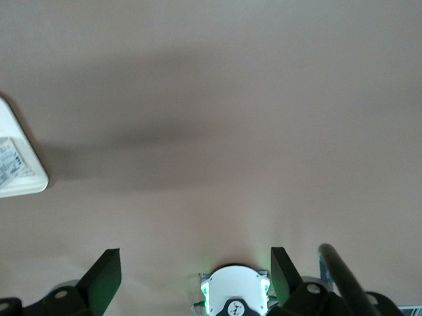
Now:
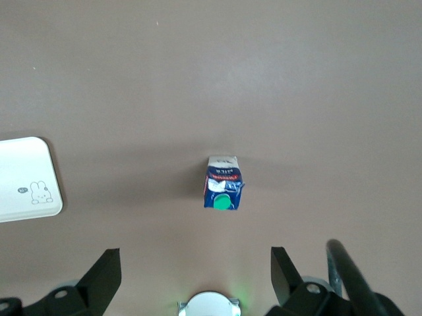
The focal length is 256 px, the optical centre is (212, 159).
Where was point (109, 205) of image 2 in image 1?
[107, 176]
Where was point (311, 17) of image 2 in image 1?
out of view
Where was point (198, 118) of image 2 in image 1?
[220, 54]
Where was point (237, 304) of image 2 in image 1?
[266, 276]
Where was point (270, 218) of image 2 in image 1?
[313, 187]
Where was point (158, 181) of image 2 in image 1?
[167, 146]
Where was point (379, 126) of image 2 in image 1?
out of view
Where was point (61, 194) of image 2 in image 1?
[43, 166]
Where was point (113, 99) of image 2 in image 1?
[88, 28]
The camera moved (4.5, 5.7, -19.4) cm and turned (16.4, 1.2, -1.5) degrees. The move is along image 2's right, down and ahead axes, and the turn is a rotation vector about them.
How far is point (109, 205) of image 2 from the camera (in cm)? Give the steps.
In image 1: (107, 176)
Lens distortion: small
Without the rotation = (107, 176) rotated by (-16.4, -1.2, 1.5) degrees = (92, 251)
Parallax in y = 251 - 205 = 46 px
Pixels from centre = 251 - 159 = 92 px
Depth = (focal length * move down - pixels from centre * move ahead) / parallax = (256 * 5.7 - 92 * (-19.4)) / 46 = (1459.2 - (-1784.8)) / 46 = 3244 / 46 = 70.5 cm
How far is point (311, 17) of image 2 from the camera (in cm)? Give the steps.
In image 1: out of view, so can't triangulate
Depth by eye ≈ 60.8 cm
